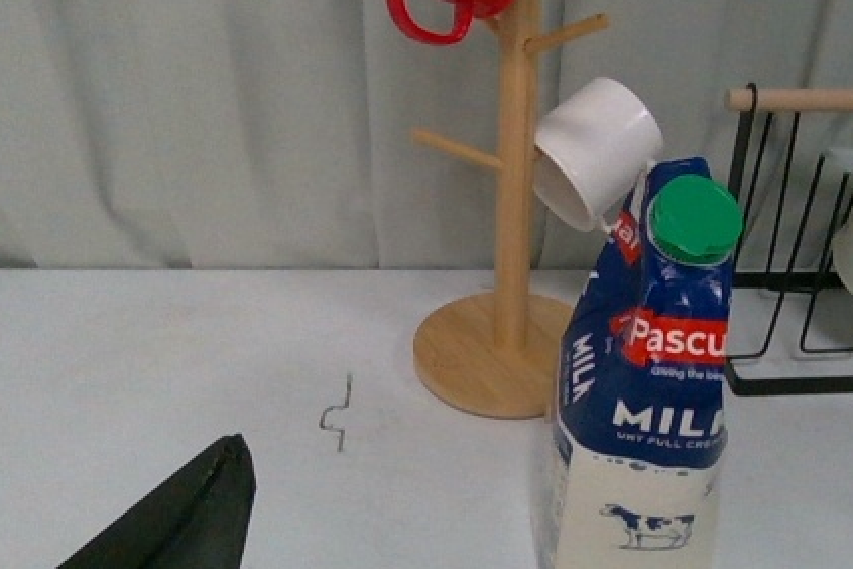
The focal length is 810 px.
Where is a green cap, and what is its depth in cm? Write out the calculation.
Position in the image: (698, 222)
Edges: (650, 218), (741, 218)
Size in the image = 741 - 650 = 91 px
Physical size ≈ 3.1 cm
Depth = focal length * physical size / size in the image = 810 * 3.1 / 91 = 27.6 cm
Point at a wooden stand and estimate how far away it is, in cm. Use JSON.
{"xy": [486, 348], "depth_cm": 52.6}
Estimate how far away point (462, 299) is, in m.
0.573
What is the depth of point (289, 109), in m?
0.534
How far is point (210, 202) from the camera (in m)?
0.575
